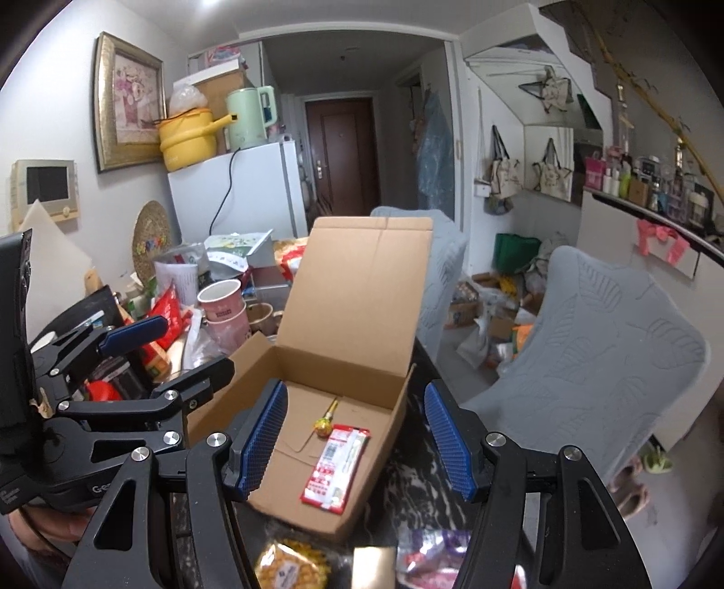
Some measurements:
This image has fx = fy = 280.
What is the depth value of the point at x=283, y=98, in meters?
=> Looks like 2.585 meters.
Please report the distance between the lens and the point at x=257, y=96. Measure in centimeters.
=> Somewhere near 74.6 centimeters.
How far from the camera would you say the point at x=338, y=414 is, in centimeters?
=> It's 42.4 centimeters away.
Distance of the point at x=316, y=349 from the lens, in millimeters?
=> Around 430 millimeters.
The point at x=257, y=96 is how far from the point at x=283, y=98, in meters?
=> The distance is about 2.619 meters.
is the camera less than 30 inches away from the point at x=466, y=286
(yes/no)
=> no
